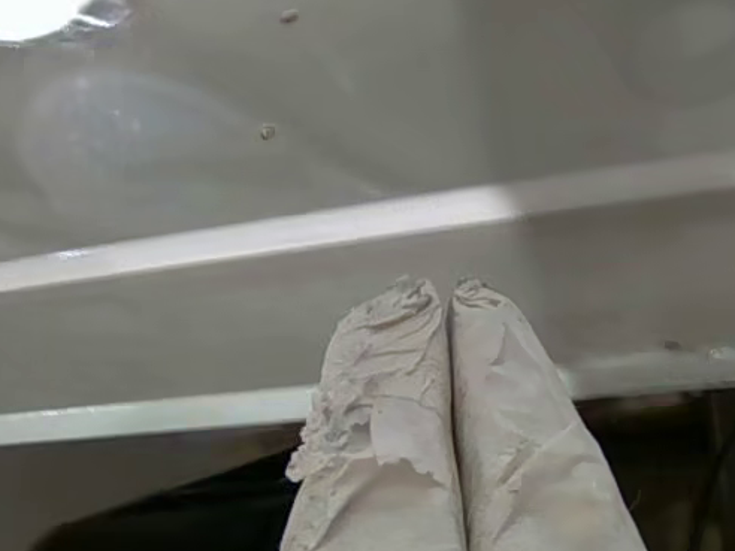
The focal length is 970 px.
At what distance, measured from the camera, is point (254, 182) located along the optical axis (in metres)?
0.35

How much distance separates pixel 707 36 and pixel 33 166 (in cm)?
26.0

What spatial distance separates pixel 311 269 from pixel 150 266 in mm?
65

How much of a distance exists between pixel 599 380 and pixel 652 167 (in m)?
0.07

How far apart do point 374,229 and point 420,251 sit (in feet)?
0.06

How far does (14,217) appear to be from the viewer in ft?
1.27

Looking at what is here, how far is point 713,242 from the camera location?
0.28 metres

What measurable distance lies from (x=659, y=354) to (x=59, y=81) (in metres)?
0.29

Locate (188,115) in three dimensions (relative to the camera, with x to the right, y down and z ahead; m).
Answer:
(-0.069, -0.061, 0.383)

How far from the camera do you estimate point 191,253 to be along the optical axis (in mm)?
343

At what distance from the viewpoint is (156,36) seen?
0.42 m

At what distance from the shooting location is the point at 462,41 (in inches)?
13.87

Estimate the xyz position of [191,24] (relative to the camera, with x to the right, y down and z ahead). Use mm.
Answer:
(-73, -103, 413)

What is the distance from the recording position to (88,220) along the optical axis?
37.1 centimetres

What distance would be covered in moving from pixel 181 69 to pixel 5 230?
9.6 cm

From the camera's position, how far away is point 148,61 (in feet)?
1.34

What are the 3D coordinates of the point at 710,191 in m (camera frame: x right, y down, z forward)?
(0.100, -0.024, 0.285)

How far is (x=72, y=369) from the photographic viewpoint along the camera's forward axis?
334 millimetres
